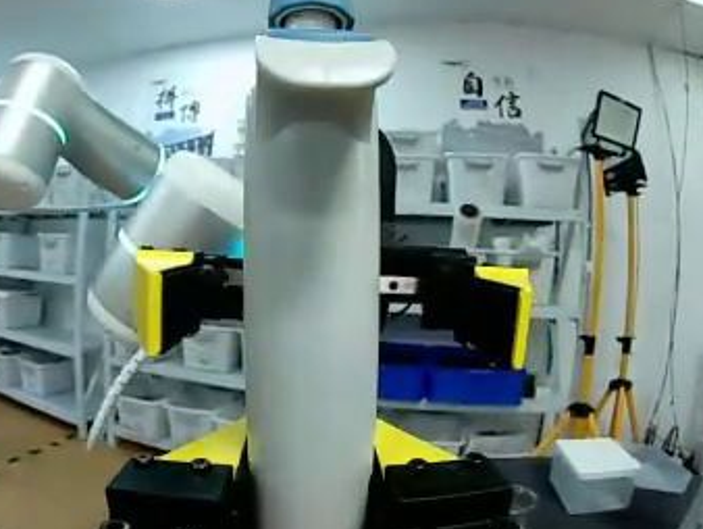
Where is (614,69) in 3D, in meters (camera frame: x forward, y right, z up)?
(2.194, 1.674, 1.197)

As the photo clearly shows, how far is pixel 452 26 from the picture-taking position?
2377 mm

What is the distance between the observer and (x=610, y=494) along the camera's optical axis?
18.06 inches

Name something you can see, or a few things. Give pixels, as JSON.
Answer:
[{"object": "pipette", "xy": [310, 361]}]

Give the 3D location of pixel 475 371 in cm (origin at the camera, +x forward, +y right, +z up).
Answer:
(173.3, 51.7, -44.0)

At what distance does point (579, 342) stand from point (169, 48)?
313.8 cm

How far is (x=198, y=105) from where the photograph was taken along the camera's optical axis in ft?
8.677

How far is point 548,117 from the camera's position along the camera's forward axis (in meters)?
2.268

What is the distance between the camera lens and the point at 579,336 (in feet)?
5.546

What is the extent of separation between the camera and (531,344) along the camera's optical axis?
2231mm

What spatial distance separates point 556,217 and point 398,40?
4.825 ft

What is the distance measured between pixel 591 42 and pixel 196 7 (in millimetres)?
2493

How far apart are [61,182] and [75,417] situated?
1.439m

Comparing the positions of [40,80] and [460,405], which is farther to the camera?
[460,405]

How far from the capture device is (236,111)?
259.6cm

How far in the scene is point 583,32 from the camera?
87.88 inches

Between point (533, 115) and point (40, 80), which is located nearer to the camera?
point (40, 80)

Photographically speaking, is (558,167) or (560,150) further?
(560,150)
